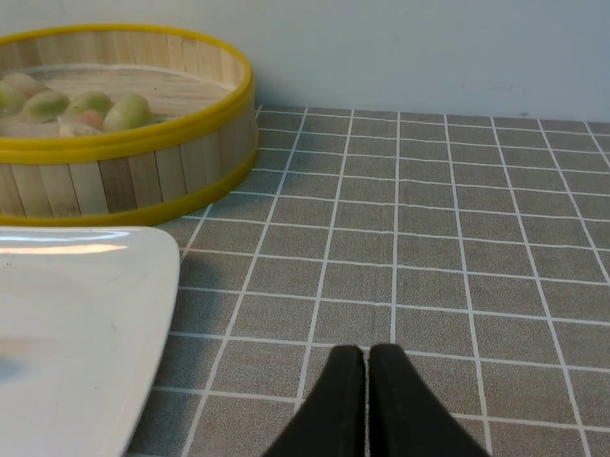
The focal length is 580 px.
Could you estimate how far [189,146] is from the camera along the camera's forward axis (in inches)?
16.54

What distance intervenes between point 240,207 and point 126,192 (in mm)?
85

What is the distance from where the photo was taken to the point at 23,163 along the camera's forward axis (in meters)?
0.384

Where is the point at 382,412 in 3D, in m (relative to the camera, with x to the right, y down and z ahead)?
(0.013, 0.031, 0.096)

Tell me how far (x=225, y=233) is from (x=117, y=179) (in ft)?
0.265

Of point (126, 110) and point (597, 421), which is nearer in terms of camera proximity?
point (597, 421)

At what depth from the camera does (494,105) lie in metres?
0.584

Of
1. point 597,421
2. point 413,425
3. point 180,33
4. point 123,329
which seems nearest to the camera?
point 413,425

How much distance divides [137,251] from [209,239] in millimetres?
56

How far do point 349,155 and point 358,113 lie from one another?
97 mm

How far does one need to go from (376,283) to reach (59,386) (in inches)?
7.53

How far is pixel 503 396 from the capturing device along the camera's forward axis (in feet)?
0.975

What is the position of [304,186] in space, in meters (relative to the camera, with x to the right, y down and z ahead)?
(-0.001, -0.035, 0.479)

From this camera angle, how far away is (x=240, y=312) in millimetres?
354

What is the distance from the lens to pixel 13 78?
0.538 meters

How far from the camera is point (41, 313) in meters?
0.351

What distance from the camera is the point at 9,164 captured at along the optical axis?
0.384 m

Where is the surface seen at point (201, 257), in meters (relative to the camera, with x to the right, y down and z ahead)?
(-0.071, 0.020, 0.400)

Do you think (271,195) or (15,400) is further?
(271,195)

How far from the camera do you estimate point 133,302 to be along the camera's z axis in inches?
13.99

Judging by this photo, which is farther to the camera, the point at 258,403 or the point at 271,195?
the point at 271,195

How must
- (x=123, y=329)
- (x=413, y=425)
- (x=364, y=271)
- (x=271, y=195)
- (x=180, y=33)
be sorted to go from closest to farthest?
(x=413, y=425)
(x=123, y=329)
(x=364, y=271)
(x=271, y=195)
(x=180, y=33)

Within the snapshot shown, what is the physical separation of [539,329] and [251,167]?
274 millimetres
